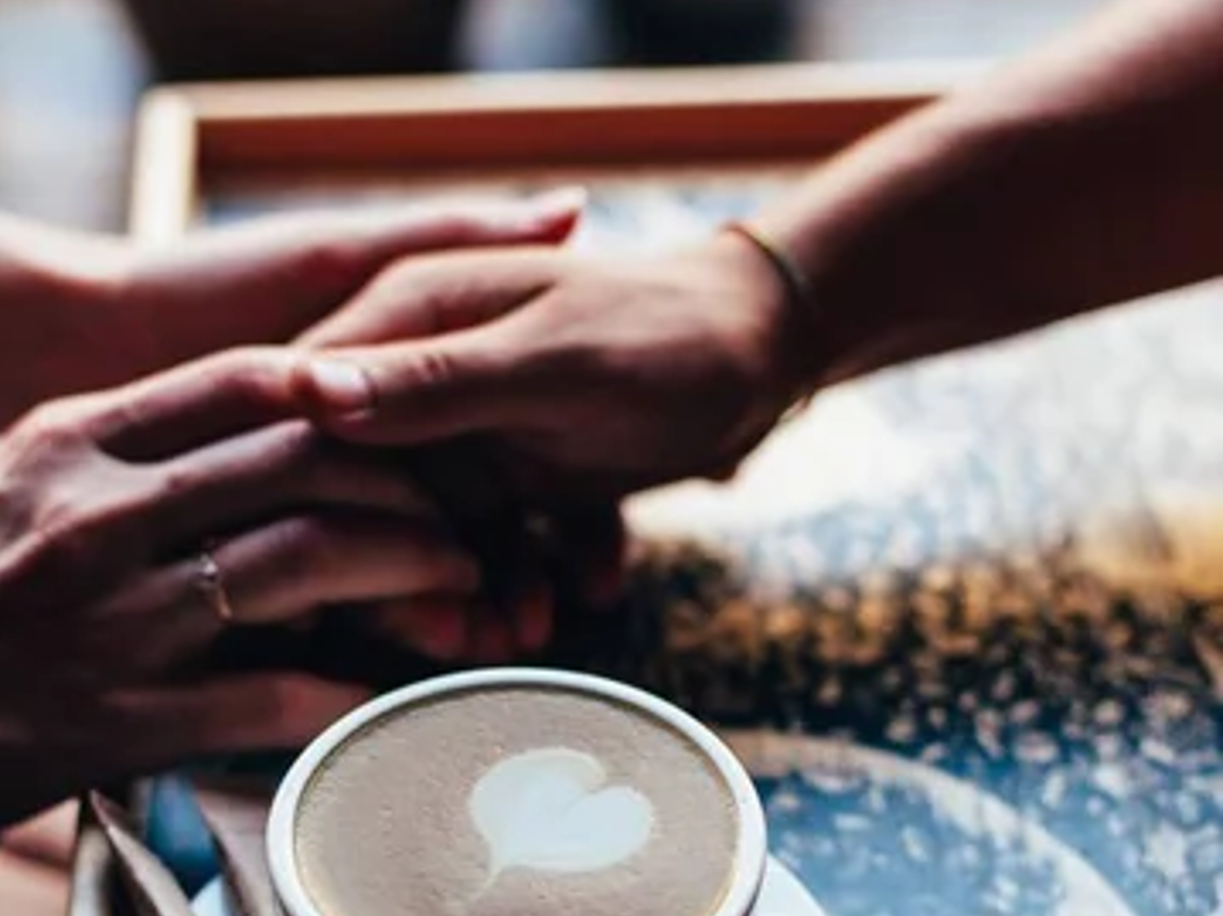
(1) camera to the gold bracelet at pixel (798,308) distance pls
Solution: ~90.4 centimetres
